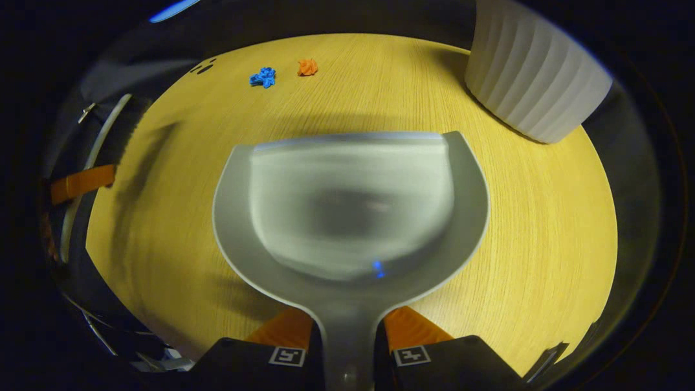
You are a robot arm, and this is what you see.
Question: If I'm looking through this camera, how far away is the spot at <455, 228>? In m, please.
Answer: 0.136 metres

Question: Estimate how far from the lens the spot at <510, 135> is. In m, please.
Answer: 0.187 metres

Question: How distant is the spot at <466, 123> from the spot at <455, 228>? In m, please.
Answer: 0.148 metres

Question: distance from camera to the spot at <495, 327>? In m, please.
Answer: 0.107 metres

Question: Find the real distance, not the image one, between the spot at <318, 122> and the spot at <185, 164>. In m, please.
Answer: 0.189 metres

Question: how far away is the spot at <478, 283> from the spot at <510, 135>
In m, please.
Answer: 0.199 metres

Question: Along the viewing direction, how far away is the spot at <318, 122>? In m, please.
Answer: 0.213 metres

